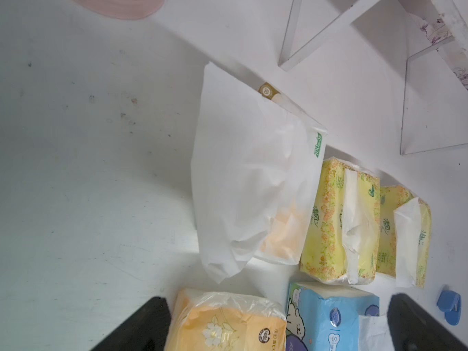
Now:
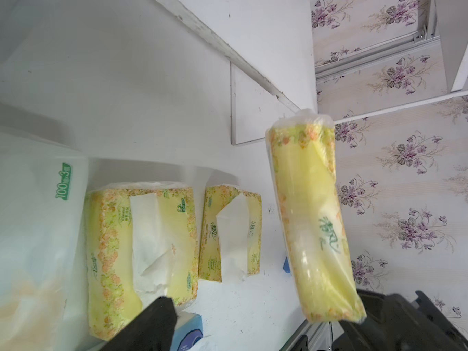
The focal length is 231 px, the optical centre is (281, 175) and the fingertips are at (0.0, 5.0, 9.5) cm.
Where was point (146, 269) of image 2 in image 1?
[348, 231]
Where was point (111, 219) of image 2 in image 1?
[333, 182]
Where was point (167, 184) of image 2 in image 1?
[363, 169]
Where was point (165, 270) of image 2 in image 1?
[358, 239]
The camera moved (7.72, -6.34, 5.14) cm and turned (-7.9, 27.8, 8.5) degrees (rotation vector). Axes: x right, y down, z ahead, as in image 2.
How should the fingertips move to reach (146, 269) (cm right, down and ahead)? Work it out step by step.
In image 1: (348, 231)
Lens distortion: small
Corrected for the turn = (348, 231) rotated by (7.9, -27.8, -8.5) degrees = (238, 195)
Parallax in x = 238 - 146 = 92 px
Pixels from centre = 238 - 281 = -43 px
Depth = (focal length * move right - pixels from centre * move ahead) / parallax = (231 * 7.72 - (-43) * 5.14) / 92 = (1783.32 - (-221.02)) / 92 = 2004.34 / 92 = 21.8 cm
Right of the camera ≈ -12.8 cm
Down from the camera ≈ 8.3 cm
Offset = (right, down, depth) - fingertips = (-12.8, 8.3, 21.8) - (0.0, 5.0, 9.5) = (-12.8, 3.3, 12.3) cm
Would closing now pinch that exact spot? no
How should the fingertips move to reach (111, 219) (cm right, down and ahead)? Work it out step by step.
In image 1: (333, 182)
Lens distortion: small
Corrected for the turn = (333, 182) rotated by (7.9, -27.8, -8.5) degrees = (217, 150)
Parallax in x = 217 - 111 = 106 px
Pixels from centre = 217 - 281 = -64 px
Depth = (focal length * move right - pixels from centre * move ahead) / parallax = (231 * 7.72 - (-64) * 5.14) / 106 = (1783.32 - (-328.96)) / 106 = 2112.28 / 106 = 19.9 cm
Right of the camera ≈ -14.7 cm
Down from the camera ≈ 3.6 cm
Offset = (right, down, depth) - fingertips = (-14.7, 3.6, 19.9) - (0.0, 5.0, 9.5) = (-14.7, -1.4, 10.4) cm
Would closing now pinch that exact spot? no
